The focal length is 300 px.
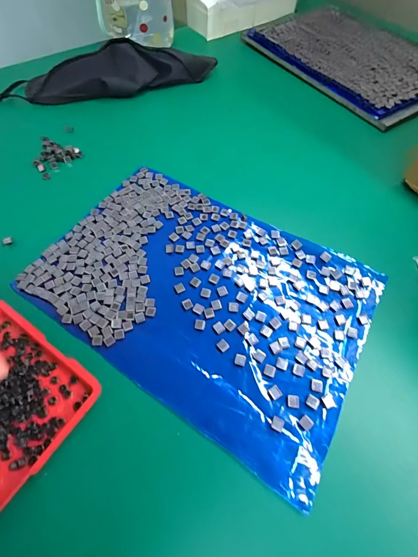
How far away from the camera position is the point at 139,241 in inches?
9.13

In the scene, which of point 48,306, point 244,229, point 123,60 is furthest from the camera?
point 123,60

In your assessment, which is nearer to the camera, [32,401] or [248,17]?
[32,401]

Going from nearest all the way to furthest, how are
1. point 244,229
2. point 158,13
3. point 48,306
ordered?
1. point 48,306
2. point 244,229
3. point 158,13

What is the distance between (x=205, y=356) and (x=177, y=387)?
0.024m

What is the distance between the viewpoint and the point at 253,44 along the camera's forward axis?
0.377 m

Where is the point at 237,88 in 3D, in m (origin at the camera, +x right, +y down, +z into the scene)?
(0.035, -0.236, 0.354)

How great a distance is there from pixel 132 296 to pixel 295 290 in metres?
0.115

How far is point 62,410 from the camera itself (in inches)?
7.05

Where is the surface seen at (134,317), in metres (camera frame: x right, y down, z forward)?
(-0.050, 0.025, 0.204)

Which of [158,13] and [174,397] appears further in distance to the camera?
[158,13]

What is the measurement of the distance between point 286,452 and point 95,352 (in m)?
0.124

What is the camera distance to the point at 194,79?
33.6 cm

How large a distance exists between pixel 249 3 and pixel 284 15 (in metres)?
0.076

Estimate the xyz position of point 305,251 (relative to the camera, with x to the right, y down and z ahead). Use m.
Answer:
(0.073, -0.021, 0.226)

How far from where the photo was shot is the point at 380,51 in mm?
354

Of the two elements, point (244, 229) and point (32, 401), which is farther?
point (244, 229)

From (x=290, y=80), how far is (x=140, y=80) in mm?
175

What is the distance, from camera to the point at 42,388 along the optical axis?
184mm

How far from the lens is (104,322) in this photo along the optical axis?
201 mm

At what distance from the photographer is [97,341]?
0.195 m

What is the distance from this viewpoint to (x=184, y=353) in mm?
194

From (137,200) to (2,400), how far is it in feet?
0.540
